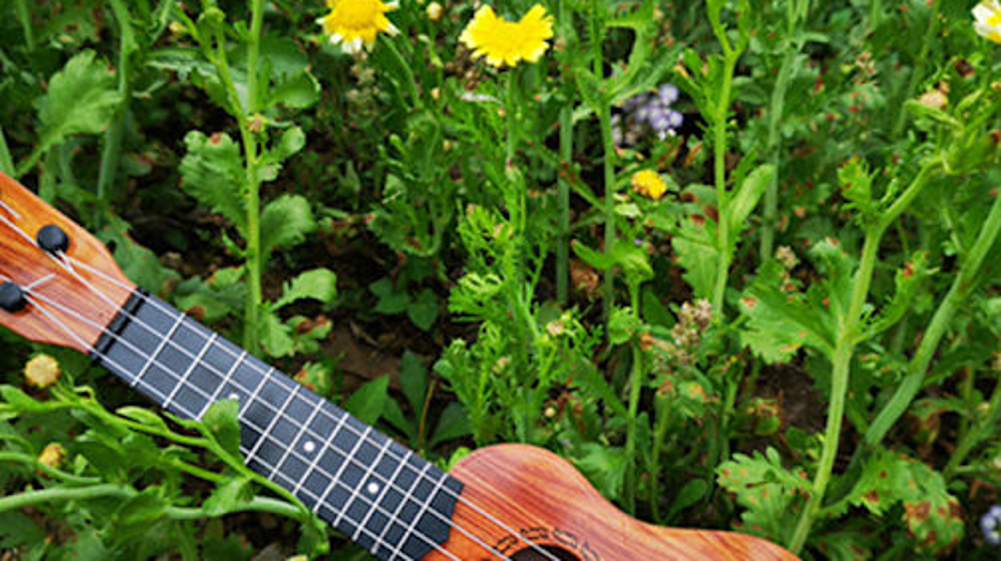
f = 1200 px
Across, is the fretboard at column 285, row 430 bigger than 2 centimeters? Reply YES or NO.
YES
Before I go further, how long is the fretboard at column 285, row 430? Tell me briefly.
14.8 centimeters end to end.
